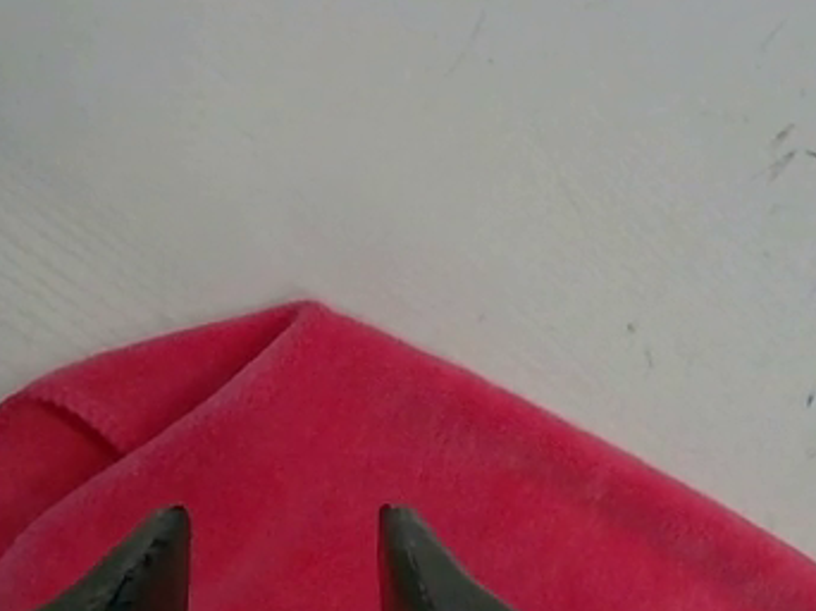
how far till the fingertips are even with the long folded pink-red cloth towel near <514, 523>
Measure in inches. 2.9
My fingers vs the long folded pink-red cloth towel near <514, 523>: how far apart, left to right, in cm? right by 6.3
